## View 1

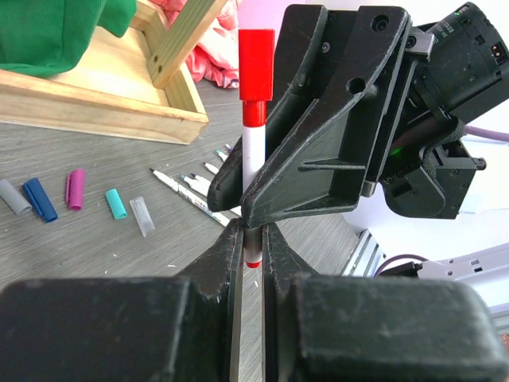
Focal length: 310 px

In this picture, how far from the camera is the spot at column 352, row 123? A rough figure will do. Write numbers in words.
Sixteen centimetres

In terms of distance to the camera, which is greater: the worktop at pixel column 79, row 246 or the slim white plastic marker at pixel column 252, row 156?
The worktop

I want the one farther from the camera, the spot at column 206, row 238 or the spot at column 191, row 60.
The spot at column 191, row 60

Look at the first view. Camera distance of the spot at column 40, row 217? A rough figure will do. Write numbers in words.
Twenty-seven centimetres

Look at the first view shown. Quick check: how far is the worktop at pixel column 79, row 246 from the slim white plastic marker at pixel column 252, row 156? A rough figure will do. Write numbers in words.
Twenty-three centimetres

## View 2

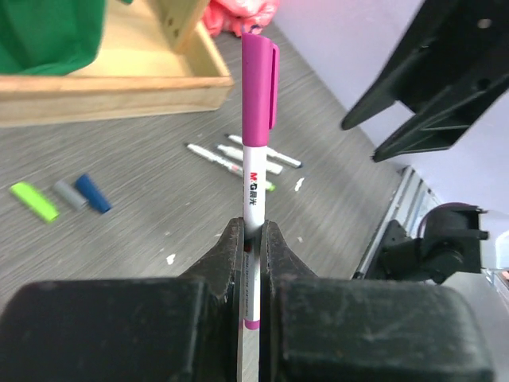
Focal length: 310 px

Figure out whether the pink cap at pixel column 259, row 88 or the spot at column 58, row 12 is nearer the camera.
The pink cap at pixel column 259, row 88

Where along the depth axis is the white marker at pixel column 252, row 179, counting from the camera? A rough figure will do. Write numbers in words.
Thirteen centimetres

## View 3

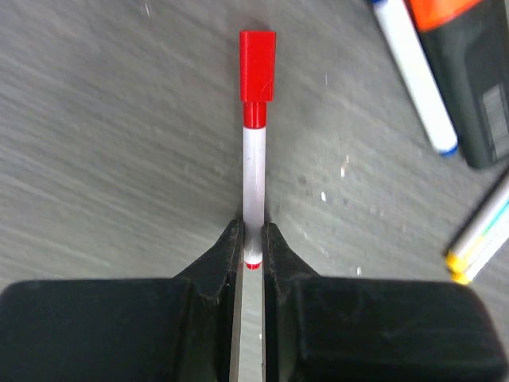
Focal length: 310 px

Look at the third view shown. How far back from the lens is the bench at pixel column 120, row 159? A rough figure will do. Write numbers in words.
Thirteen centimetres

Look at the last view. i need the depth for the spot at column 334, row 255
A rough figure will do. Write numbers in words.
Seventeen centimetres

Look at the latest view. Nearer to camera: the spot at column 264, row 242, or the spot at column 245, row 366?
The spot at column 264, row 242

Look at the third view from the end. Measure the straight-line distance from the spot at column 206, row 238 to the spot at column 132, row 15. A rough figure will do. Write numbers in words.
Thirty-four centimetres

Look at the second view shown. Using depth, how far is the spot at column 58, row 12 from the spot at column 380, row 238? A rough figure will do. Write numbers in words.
Fifty-one centimetres

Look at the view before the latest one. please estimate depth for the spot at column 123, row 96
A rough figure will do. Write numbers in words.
Thirty-two centimetres

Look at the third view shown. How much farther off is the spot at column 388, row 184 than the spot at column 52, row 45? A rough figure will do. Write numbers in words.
Four centimetres

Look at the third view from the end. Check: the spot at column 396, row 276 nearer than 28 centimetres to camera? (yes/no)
No

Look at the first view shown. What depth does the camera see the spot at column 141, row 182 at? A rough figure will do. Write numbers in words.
Thirty-six centimetres

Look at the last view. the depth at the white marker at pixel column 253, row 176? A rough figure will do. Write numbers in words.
Thirteen centimetres

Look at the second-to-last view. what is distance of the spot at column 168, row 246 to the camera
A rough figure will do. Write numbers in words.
Thirty-two centimetres

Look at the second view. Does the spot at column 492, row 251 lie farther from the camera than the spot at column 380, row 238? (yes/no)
No

